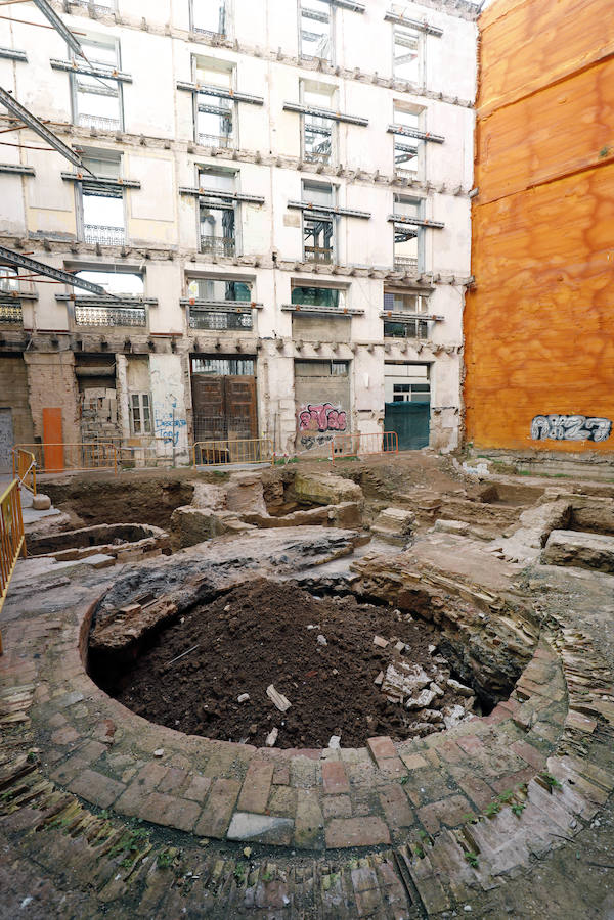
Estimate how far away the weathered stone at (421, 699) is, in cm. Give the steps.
Edge pixels: (407, 709), (434, 691)
Actual size ~ 32.9 cm
Size in pixels = sqrt((434 - 407)**2 + (709 - 691)**2) = 32 px
Focal length ~ 410 px
Depth = focal length * actual size / size in pixels = 410 * 32.9 / 32 = 421.5 cm
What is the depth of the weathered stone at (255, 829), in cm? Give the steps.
Edge pixels: (229, 826), (292, 831)
Actual size ~ 35.3 cm
Size in pixels = sqrt((292 - 229)**2 + (831 - 826)**2) = 63 px
Depth = focal length * actual size / size in pixels = 410 * 35.3 / 63 = 229.7 cm
